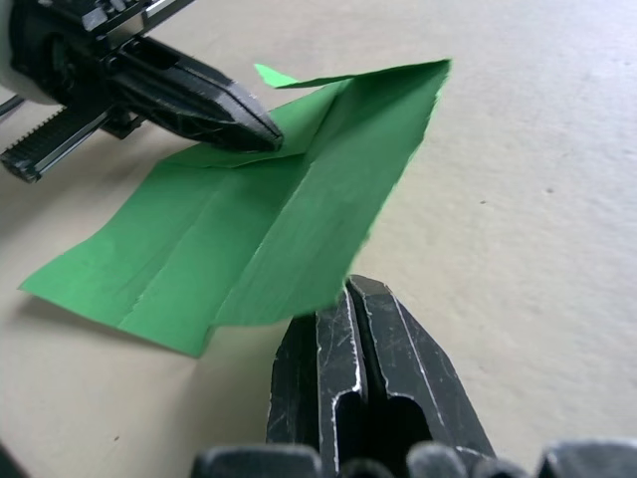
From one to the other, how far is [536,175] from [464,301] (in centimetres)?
4.8

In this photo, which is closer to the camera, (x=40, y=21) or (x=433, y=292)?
(x=433, y=292)

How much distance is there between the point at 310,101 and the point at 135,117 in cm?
8.4

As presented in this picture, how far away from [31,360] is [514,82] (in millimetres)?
196

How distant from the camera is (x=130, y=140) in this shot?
20.0 centimetres

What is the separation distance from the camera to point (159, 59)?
0.500 feet

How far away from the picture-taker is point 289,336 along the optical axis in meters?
0.072

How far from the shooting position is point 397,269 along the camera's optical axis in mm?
109

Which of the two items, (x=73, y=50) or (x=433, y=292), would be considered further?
(x=73, y=50)

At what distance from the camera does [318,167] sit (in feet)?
0.436

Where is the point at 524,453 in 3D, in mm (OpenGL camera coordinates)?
(41, -43, -77)

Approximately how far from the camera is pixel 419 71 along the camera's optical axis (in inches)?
4.84

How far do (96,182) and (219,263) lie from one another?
9.8cm

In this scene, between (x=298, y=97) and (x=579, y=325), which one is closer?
(x=579, y=325)

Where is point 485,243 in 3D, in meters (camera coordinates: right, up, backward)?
(0.046, -0.002, -0.107)

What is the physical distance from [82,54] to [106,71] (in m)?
0.011

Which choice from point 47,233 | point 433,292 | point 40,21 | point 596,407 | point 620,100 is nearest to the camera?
point 596,407

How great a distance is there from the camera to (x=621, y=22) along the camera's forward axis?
5.70 inches

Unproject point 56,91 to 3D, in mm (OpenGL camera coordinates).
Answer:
(-107, 60, -158)

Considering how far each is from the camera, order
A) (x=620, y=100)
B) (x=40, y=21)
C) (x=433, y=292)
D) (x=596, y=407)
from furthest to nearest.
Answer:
1. (x=40, y=21)
2. (x=620, y=100)
3. (x=433, y=292)
4. (x=596, y=407)

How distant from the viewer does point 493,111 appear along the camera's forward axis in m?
0.135

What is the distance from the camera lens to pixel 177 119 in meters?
0.152
